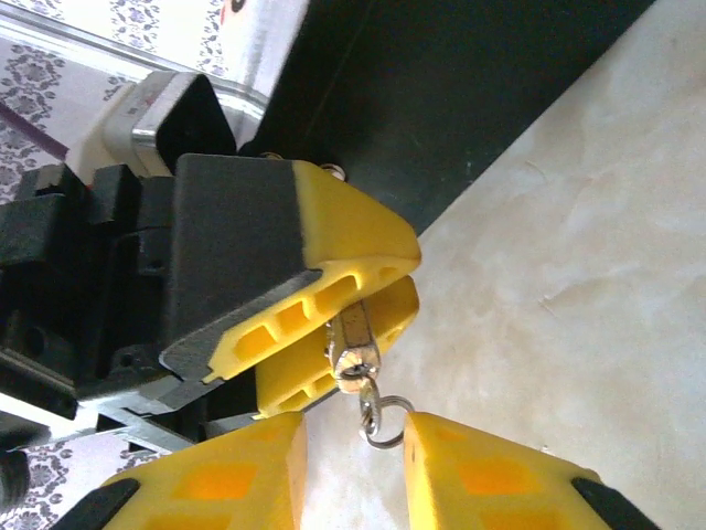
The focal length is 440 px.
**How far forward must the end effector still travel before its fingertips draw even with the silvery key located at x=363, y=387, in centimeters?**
3

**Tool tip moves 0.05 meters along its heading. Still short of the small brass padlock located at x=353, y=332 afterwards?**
No.

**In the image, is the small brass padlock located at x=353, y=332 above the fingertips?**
Yes.

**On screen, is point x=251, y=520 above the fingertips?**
No.

